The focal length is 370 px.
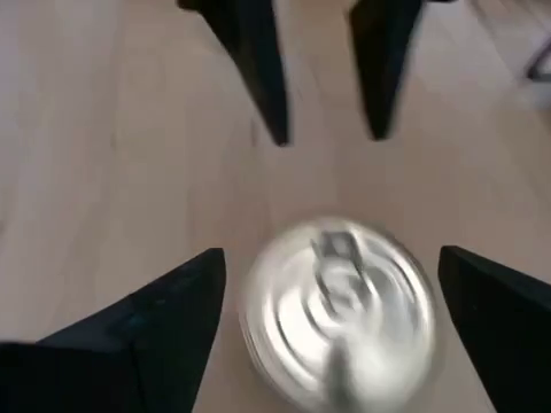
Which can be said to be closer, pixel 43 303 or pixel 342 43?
pixel 43 303

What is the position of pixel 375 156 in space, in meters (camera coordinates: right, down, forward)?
(0.069, -0.034, 0.253)

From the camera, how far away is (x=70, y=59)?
10.39 inches

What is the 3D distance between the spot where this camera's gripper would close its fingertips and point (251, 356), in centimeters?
9.6

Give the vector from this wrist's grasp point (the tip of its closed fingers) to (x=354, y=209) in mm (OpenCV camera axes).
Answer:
(33, -16, 122)

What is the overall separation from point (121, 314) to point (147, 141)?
0.18 meters

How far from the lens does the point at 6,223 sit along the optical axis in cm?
19.9

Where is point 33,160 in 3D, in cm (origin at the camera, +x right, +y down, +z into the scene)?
(-13.9, -2.7, 22.0)

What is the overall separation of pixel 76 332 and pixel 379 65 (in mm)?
150

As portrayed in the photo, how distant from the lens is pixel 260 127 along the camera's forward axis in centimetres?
25.3

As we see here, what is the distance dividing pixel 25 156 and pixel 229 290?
5.59 inches

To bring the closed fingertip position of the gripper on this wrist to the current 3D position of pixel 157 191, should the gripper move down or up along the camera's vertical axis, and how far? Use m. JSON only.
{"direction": "up", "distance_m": 0.027}

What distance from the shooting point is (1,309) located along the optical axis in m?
0.18

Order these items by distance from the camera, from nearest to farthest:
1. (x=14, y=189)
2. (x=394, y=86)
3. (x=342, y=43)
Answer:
1. (x=394, y=86)
2. (x=14, y=189)
3. (x=342, y=43)

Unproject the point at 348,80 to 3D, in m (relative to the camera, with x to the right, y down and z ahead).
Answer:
(0.057, -0.098, 0.288)

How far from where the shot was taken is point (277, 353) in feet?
0.60

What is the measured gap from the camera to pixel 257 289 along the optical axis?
197mm

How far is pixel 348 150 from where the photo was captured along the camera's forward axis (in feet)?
0.83

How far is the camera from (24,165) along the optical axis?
0.713ft

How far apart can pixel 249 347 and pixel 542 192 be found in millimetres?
229

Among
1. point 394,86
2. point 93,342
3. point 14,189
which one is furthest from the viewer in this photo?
point 14,189

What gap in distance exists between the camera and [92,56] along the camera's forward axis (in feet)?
0.88

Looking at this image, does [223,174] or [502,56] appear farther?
[502,56]

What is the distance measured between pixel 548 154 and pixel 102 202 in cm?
31.4

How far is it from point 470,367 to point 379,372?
0.05 m

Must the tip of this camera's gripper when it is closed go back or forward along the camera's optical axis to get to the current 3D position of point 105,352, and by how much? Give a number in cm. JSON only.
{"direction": "back", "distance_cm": 5.5}

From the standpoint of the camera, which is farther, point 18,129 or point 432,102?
point 432,102
